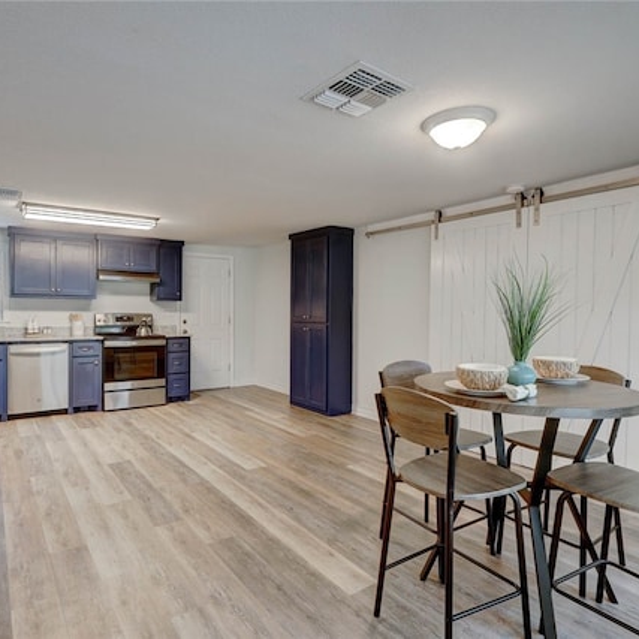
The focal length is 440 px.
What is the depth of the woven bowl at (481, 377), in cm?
183.9
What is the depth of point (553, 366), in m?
2.168
